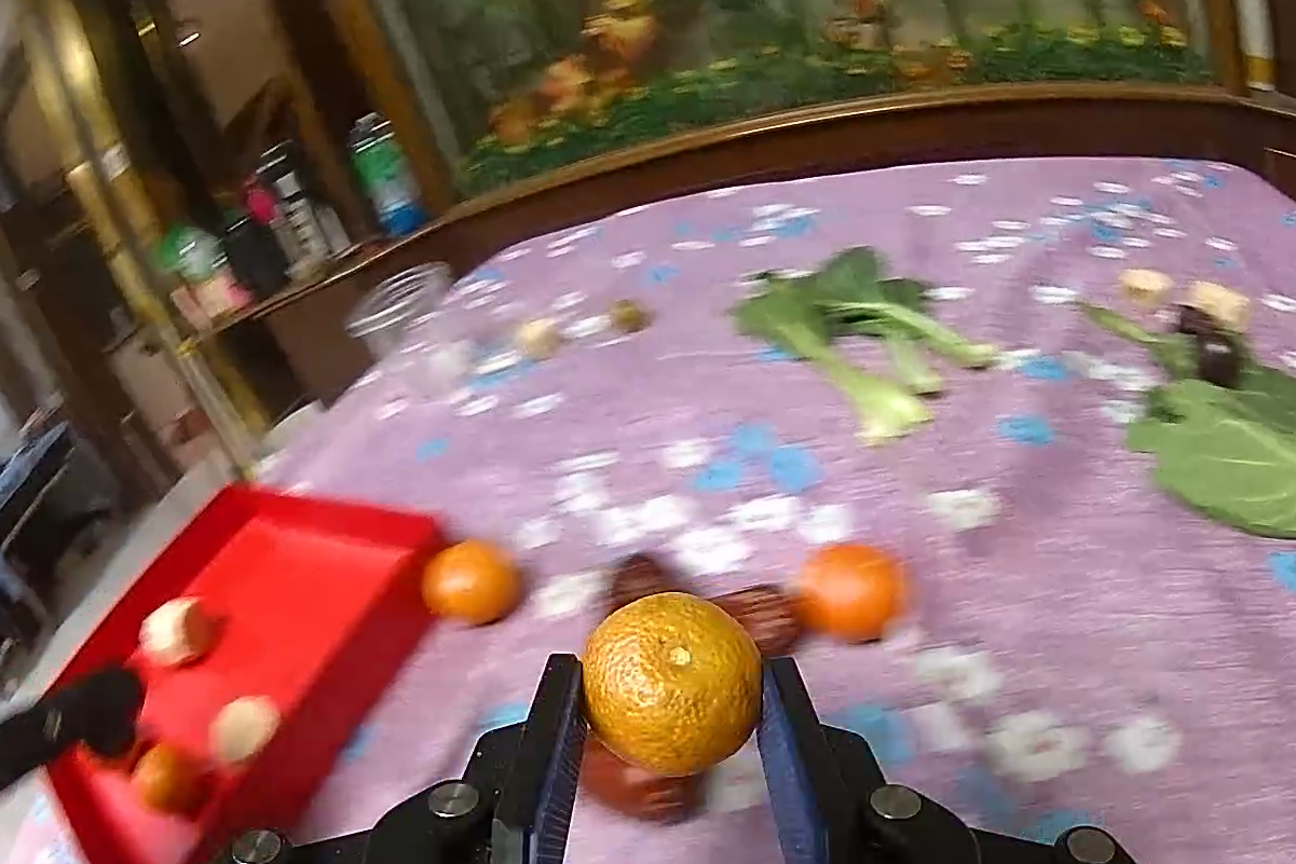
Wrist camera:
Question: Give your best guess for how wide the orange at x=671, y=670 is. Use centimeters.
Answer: 3.0 centimeters.

